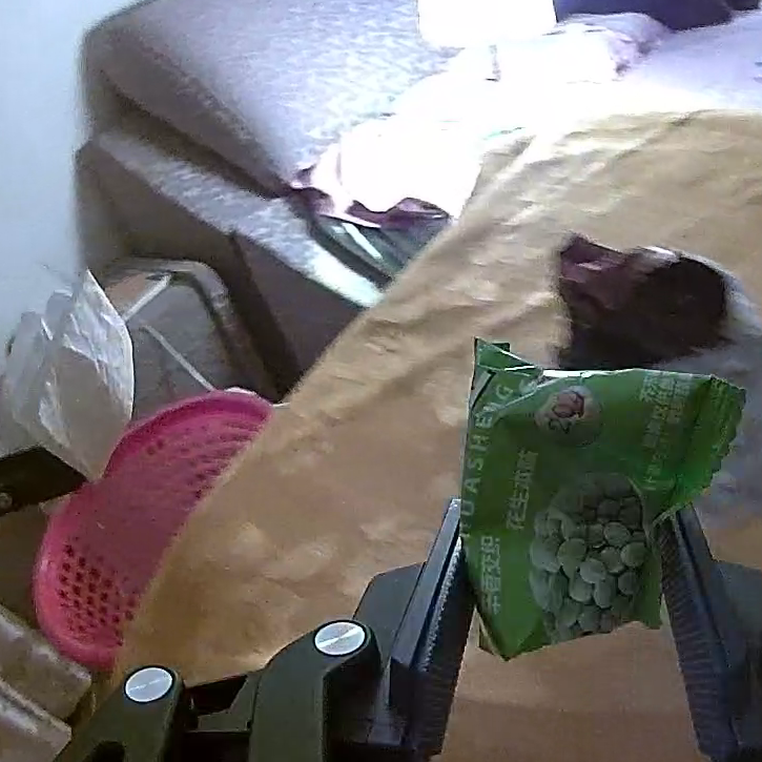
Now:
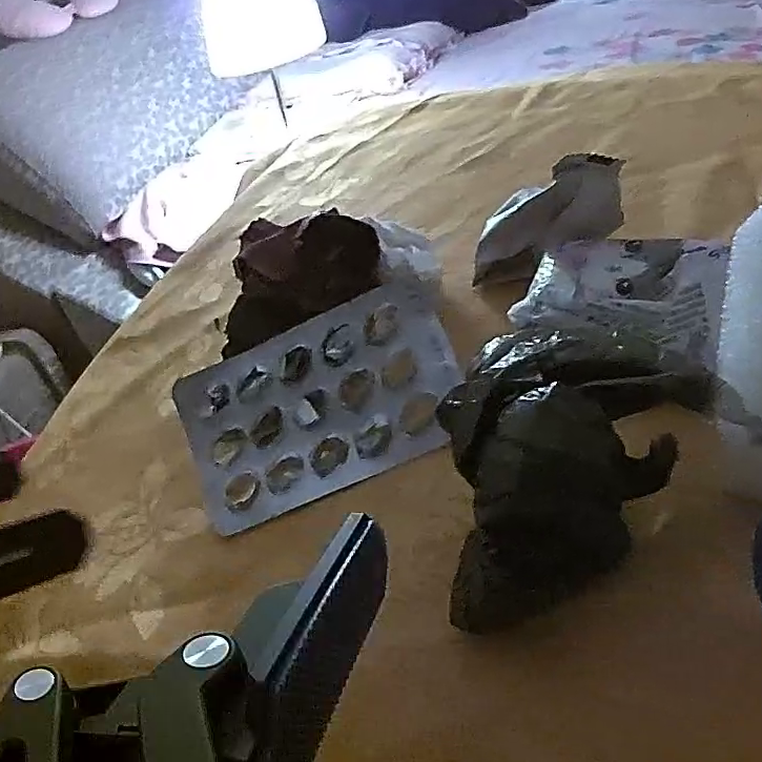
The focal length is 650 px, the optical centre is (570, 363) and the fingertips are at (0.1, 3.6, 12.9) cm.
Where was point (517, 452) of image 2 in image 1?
out of view
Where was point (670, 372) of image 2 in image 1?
out of view
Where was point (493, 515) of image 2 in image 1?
out of view
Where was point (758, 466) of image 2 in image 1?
out of view
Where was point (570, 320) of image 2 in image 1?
out of view
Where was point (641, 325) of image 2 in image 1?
out of view
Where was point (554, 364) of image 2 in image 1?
out of view
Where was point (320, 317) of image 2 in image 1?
[669, 365]
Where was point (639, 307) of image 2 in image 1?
out of view
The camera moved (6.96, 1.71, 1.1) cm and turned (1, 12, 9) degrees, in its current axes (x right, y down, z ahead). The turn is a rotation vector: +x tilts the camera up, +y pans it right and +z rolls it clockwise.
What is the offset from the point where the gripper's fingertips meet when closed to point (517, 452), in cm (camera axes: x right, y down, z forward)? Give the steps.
In image 1: out of view, so can't triangulate
Estimated depth ≈ 13.6 cm
Right of the camera = (x − centre x) × depth / focal length = (517 − 570) × 13.6 / 650 = -1.1 cm
Down from the camera = (y − centre y) × depth / focal length = (452 − 363) × 13.6 / 650 = 1.9 cm
Offset = (right, down, depth) − fingertips = (-1.1, 1.9, 13.6) − (0.1, 3.6, 12.9) = (-1.2, -1.7, 0.7) cm
Between the fingers? maybe
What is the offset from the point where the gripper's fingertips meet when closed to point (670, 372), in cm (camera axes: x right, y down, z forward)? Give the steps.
In image 1: out of view, so can't triangulate
Estimated depth ≈ 14.4 cm
Right of the camera = (x − centre x) × depth / focal length = (670 − 570) × 14.4 / 650 = 2.2 cm
Down from the camera = (y − centre y) × depth / focal length = (372 − 363) × 14.4 / 650 = 0.2 cm
Offset = (right, down, depth) − fingertips = (2.2, 0.2, 14.4) − (0.1, 3.6, 12.9) = (2.1, -3.4, 1.5) cm
Between the fingers? no
